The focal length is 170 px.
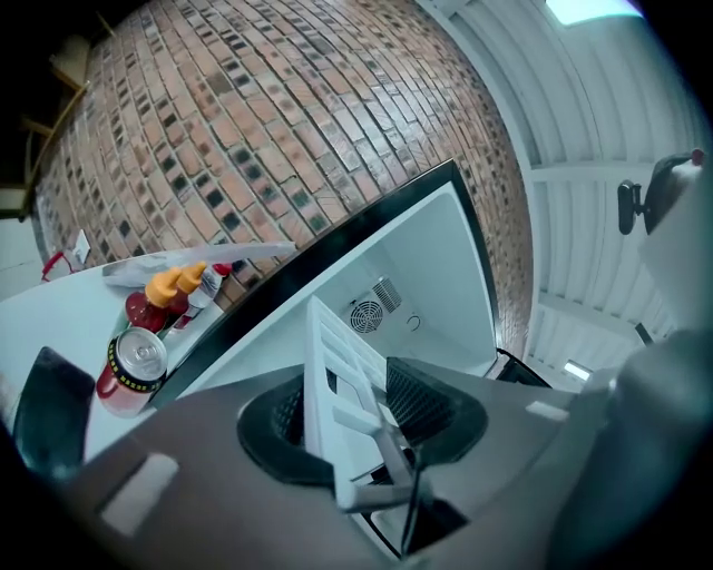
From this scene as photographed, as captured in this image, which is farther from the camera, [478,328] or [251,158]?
[251,158]

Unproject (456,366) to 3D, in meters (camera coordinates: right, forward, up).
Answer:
(0.227, 0.333, -0.200)

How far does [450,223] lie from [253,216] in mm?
441

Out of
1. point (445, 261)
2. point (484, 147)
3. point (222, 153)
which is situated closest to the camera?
point (445, 261)

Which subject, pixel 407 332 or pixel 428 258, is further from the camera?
pixel 407 332

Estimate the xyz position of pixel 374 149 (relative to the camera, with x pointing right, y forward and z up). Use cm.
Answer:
(5.1, 44.0, 40.5)

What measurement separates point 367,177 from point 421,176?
1.239 feet

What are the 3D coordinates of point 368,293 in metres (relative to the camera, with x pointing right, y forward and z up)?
(0.023, 0.386, -0.029)

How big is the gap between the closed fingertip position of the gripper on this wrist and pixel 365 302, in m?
0.273

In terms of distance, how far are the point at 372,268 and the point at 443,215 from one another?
0.210 meters

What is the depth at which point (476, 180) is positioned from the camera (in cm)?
61.3

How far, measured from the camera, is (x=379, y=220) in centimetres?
13.7

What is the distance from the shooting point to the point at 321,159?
399 millimetres

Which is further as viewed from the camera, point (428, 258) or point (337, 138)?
point (337, 138)

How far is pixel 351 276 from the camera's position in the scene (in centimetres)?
36.6

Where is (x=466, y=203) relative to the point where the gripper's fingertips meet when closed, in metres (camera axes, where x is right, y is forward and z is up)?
(0.121, 0.061, 0.147)

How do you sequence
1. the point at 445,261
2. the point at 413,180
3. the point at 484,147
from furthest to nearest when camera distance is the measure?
the point at 484,147 → the point at 445,261 → the point at 413,180

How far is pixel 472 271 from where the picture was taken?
21.3 cm

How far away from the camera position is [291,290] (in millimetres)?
125

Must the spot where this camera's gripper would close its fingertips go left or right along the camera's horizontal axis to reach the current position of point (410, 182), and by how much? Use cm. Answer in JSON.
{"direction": "right", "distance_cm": 4.1}

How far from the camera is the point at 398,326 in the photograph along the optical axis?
43.7 centimetres

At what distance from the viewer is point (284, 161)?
0.369 metres

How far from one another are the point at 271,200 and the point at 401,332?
0.497 metres

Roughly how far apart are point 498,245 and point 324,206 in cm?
95.1

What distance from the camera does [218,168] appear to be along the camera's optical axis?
310 millimetres

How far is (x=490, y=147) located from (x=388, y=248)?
0.925 meters

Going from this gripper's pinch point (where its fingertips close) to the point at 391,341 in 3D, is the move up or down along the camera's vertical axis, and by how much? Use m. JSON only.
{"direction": "down", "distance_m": 0.112}
